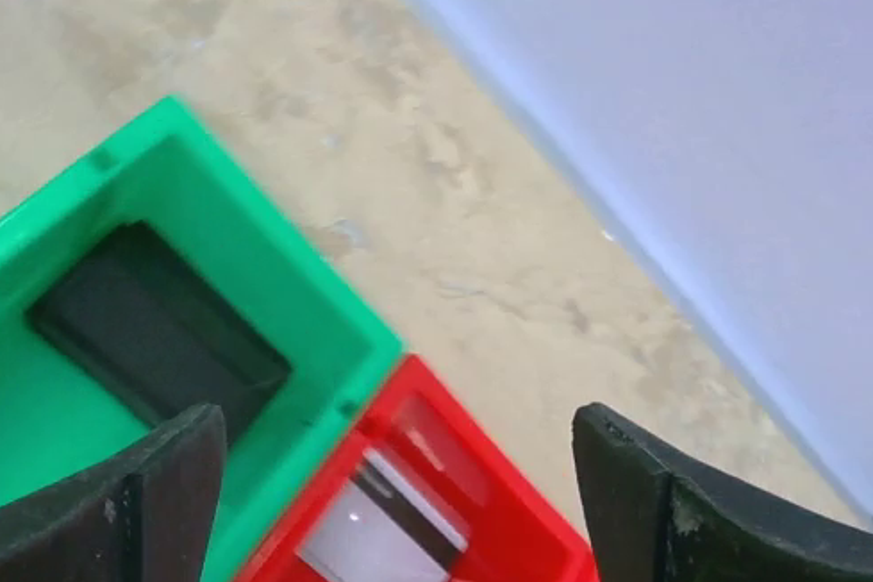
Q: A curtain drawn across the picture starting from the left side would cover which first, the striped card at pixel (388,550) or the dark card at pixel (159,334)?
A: the dark card
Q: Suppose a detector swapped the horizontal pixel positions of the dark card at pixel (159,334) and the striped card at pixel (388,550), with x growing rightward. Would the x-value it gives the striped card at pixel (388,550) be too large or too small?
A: too small
